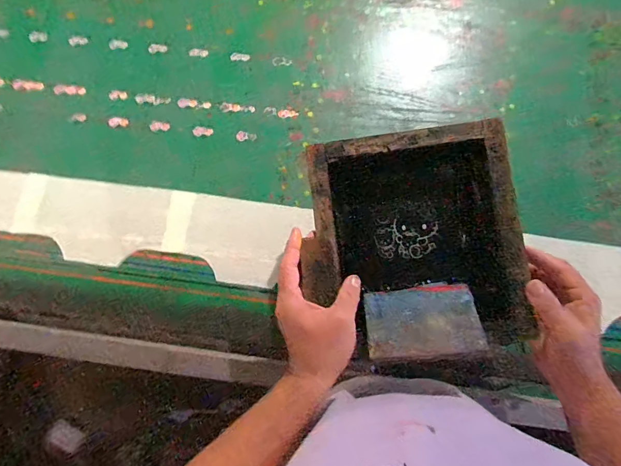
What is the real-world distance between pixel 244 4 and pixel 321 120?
0.28m

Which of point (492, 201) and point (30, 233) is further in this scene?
point (30, 233)

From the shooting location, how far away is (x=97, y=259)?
651mm

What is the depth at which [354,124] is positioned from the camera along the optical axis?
70.4 centimetres

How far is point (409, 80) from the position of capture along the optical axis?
0.73 m

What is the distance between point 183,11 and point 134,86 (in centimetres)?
17.1

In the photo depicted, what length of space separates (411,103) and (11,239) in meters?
0.69

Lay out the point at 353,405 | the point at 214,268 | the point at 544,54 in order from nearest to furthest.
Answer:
the point at 353,405
the point at 214,268
the point at 544,54

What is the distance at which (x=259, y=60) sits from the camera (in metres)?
0.73

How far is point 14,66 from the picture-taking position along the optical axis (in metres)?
0.74

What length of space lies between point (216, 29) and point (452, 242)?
0.57 m

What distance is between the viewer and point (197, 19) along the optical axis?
0.76m

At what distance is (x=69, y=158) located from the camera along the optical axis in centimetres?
70.0

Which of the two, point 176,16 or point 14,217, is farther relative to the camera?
point 176,16

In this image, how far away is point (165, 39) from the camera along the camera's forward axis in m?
0.75

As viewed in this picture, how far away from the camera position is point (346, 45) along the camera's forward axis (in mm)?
735

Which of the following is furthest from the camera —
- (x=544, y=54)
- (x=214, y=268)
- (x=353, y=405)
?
(x=544, y=54)

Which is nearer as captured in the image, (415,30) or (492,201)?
(492,201)

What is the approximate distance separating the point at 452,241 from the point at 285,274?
0.21 metres

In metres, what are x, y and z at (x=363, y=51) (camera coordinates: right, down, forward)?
(0.095, -0.322, 0.732)

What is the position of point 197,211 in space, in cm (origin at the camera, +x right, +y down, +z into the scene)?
(-18.1, -3.5, 66.4)

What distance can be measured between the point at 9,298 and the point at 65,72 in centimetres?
40.1

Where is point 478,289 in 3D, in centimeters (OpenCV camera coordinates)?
(20.1, 6.8, 49.2)
